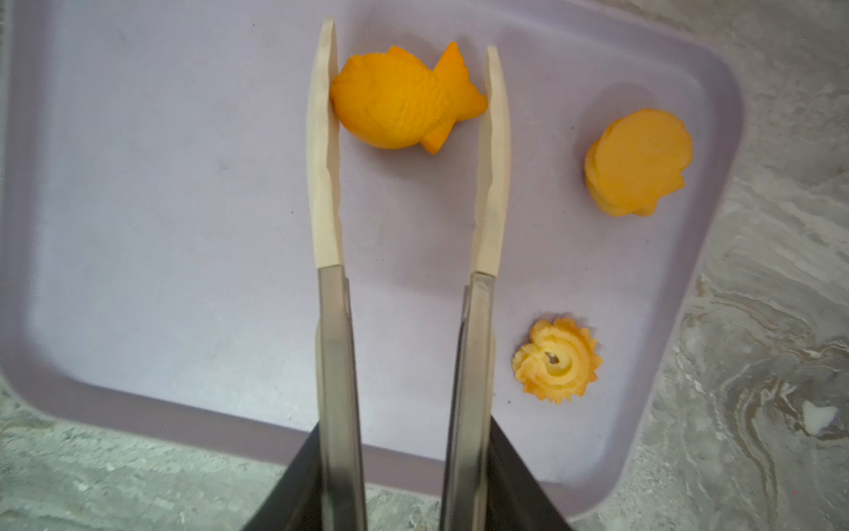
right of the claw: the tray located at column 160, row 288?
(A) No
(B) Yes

A

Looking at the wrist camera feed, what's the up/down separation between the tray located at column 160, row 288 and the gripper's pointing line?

Up by 1.4 cm

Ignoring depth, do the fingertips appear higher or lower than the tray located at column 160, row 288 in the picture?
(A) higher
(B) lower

B

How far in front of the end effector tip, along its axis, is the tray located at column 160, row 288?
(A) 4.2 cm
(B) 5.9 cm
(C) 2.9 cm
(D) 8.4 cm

B

